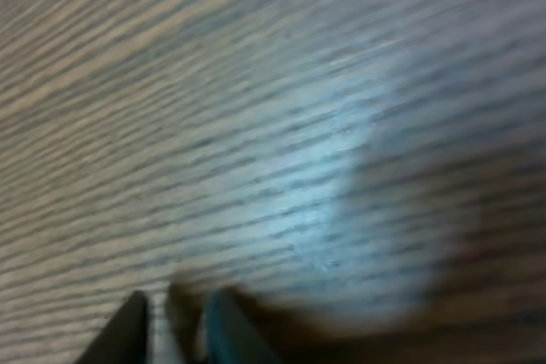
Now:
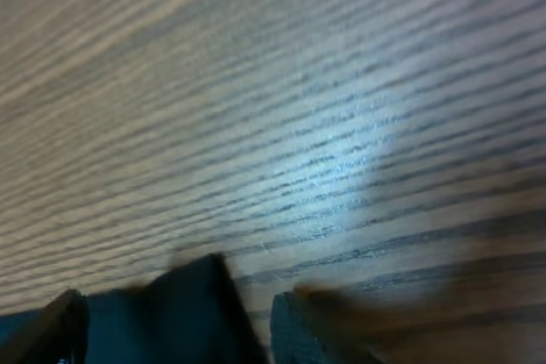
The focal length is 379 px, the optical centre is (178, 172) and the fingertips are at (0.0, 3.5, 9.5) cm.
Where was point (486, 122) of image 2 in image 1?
out of view
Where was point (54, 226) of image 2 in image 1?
[79, 261]
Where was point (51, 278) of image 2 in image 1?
[78, 326]
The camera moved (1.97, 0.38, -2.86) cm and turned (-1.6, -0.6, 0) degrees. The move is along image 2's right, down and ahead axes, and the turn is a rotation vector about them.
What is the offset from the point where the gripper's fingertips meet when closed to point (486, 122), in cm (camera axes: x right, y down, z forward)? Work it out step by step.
Match in image 1: out of view, so can't triangulate
Estimated depth ≈ 8.5 cm
Right of the camera = (x − centre x) × depth / focal length = (486 − 178) × 8.5 / 379 = 6.9 cm
Down from the camera = (y − centre y) × depth / focal length = (122 − 172) × 8.5 / 379 = -1.1 cm
Offset = (right, down, depth) − fingertips = (6.9, -1.1, 8.5) − (0.0, 3.5, 9.5) = (6.9, -4.6, -1.0) cm
Between the fingers? no
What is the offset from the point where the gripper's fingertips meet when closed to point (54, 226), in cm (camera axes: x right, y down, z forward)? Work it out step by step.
Match in image 1: (79, 261)
Lens distortion: small
Corrected for the turn = (79, 261) rotated by (1.6, 0.6, 0) degrees = (84, 250)
Shift in x = 84 − 54 = 30 px
Pixels from centre = 84 − 178 = -94 px
Depth = (focal length × move right − pixels from centre × move ahead) / shift = (379 × 1.97 − (-94) × (-2.86)) / 30 = (746.63 − 268.84) / 30 = 477.79 / 30 = 15.9 cm
Right of the camera = (x − centre x) × depth / focal length = (54 − 178) × 15.9 / 379 = -5.2 cm
Down from the camera = (y − centre y) × depth / focal length = (226 − 172) × 15.9 / 379 = 2.3 cm
Offset = (right, down, depth) − fingertips = (-5.2, 2.3, 15.9) − (0.0, 3.5, 9.5) = (-5.2, -1.2, 6.4) cm
Between the fingers? no
